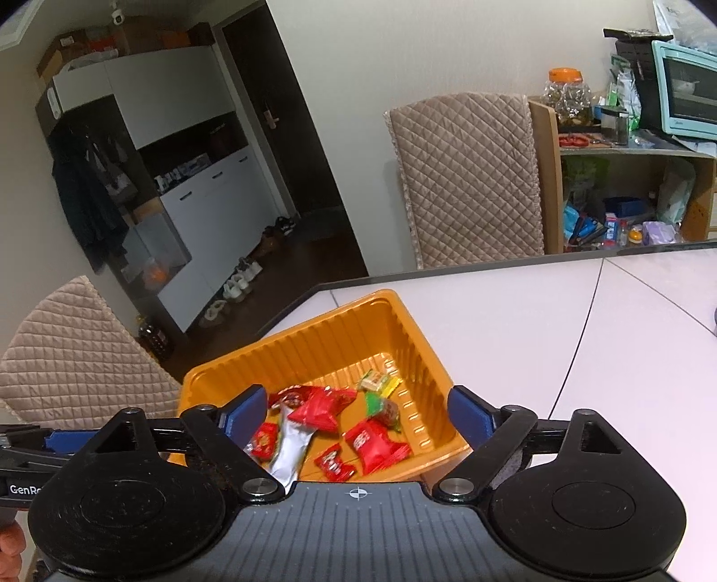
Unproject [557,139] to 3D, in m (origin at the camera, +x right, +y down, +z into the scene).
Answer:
(0.485, -0.412, 0.633)

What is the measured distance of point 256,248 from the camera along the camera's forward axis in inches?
107.30

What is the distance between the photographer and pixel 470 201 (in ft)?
3.14

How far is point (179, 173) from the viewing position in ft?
6.83

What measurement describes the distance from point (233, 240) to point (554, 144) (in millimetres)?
2344

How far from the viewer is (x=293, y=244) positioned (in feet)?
9.05

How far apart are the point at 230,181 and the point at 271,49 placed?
4.155 feet

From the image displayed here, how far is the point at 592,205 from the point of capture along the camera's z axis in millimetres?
915

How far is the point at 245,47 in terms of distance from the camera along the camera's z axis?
2.17m

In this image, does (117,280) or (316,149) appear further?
(316,149)

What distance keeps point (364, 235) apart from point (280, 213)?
1902 millimetres

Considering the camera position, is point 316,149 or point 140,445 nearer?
point 140,445

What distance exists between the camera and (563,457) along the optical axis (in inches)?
2.34

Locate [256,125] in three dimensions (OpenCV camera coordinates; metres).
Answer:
(-0.936, -1.679, 2.631)

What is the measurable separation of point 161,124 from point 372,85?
1.67 meters

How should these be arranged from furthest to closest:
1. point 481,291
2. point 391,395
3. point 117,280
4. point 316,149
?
1. point 316,149
2. point 117,280
3. point 481,291
4. point 391,395

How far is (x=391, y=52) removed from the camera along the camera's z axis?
90.0cm

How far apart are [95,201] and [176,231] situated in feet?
2.04

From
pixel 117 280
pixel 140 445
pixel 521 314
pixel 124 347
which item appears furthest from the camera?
pixel 117 280

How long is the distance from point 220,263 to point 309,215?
1.14 metres

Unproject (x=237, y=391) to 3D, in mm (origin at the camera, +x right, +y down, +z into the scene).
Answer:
(-149, 102, 385)

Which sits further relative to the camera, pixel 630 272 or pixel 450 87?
pixel 450 87

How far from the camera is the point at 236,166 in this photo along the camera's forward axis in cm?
249.0
